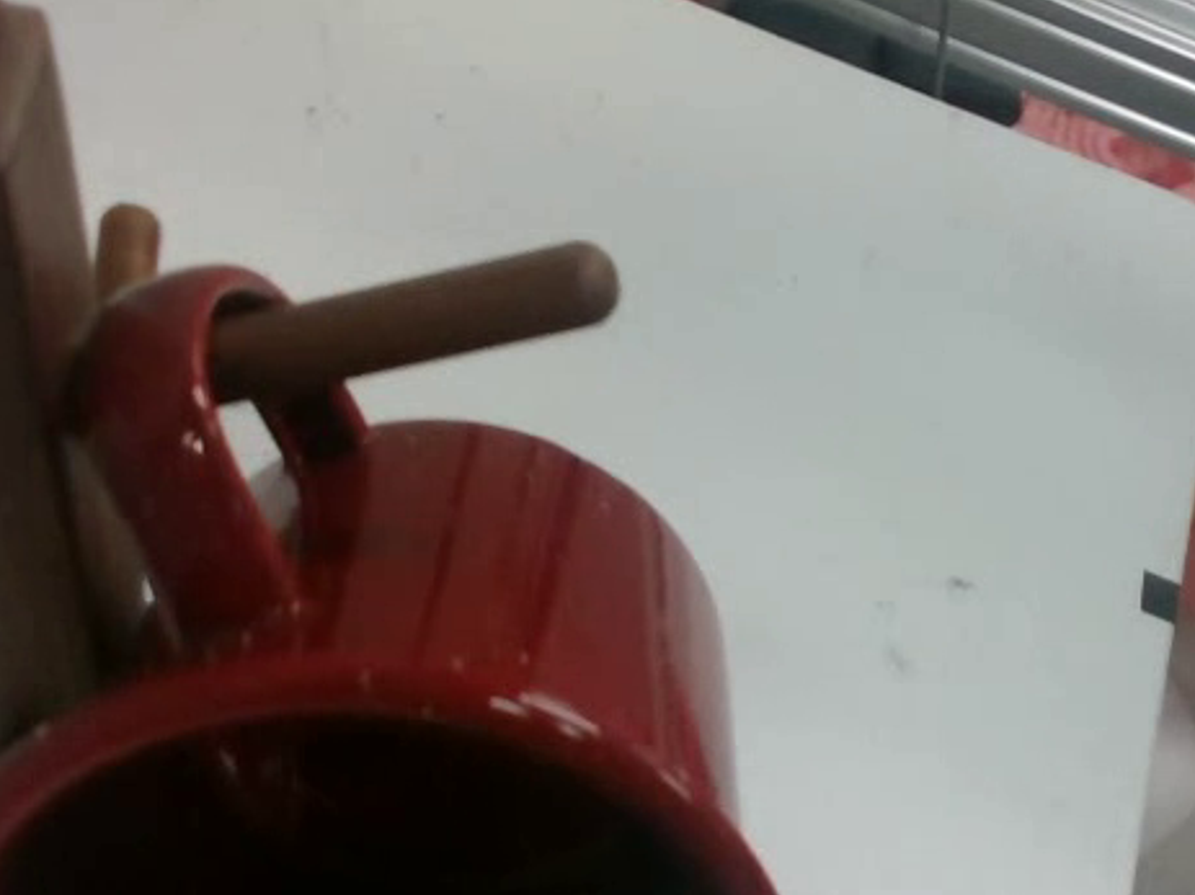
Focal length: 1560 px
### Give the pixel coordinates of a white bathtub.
can't see any white bathtub

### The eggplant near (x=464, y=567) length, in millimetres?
can't see any eggplant

### Does this frame include the peg?
yes

